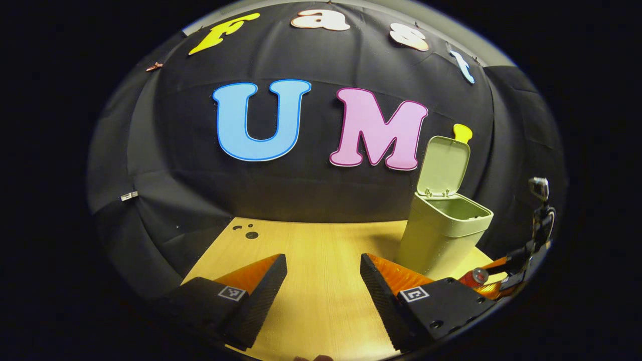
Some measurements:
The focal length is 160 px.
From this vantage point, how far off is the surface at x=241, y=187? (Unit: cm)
approx. 54.3 centimetres

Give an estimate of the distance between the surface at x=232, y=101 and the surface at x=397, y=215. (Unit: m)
approx. 0.810 metres

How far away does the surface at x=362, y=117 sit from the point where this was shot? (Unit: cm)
approx. 44.5 centimetres

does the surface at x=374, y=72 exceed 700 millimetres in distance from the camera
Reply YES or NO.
NO

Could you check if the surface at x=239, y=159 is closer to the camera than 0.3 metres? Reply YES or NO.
NO

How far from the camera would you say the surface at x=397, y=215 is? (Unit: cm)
approx. 65.4 centimetres

